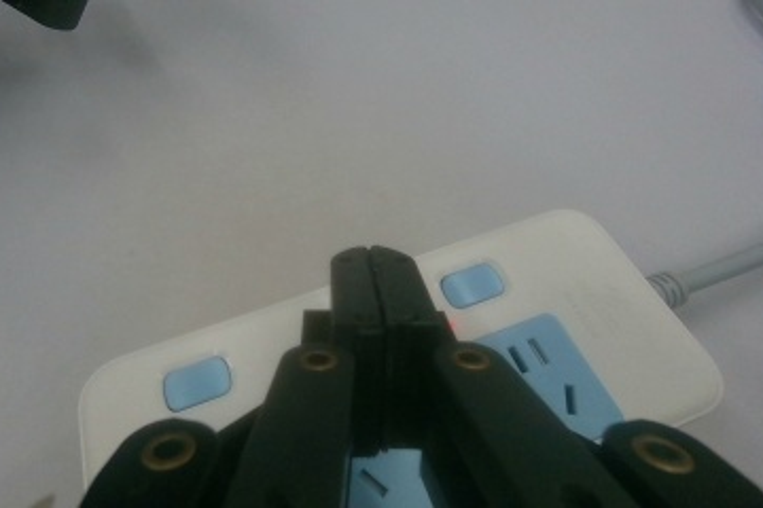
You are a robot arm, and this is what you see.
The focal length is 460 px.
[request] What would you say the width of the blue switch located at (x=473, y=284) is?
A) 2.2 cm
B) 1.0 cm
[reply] B)
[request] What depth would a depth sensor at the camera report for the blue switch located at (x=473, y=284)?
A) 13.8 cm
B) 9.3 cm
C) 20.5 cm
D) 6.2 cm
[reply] A)
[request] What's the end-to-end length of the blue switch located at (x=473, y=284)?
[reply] 1.7 cm
